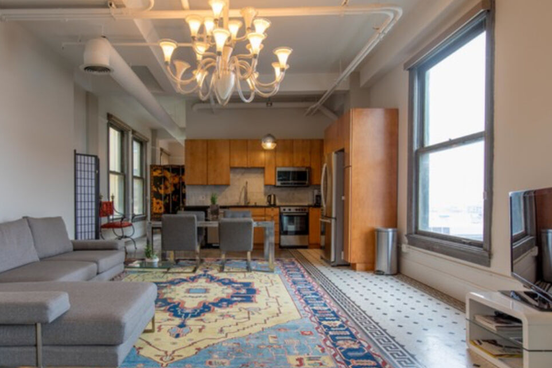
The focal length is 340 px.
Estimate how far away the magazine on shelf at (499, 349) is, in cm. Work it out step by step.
Endpoints: (472, 340), (520, 356)
Real size ≈ 33.4 cm
Size in pixels = sqrt((520 - 472)^2 + (356 - 340)^2) = 51 px
Depth = focal length * real size / size in pixels = 340 * 33.4 / 51 = 222.7 cm
